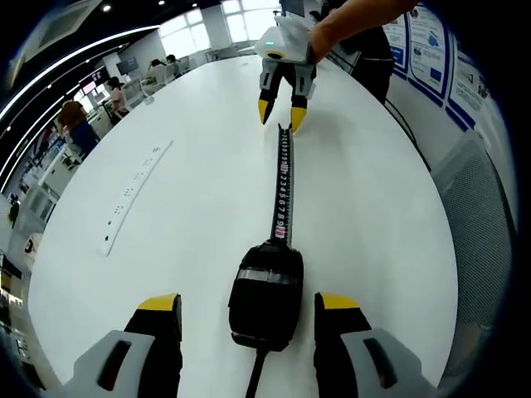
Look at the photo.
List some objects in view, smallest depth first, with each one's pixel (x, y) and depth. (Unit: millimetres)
- black tape measure: [265, 301], 91 mm
- white power strip: [114, 223], 250 mm
- gray mesh chair: [169, 75], 2403 mm

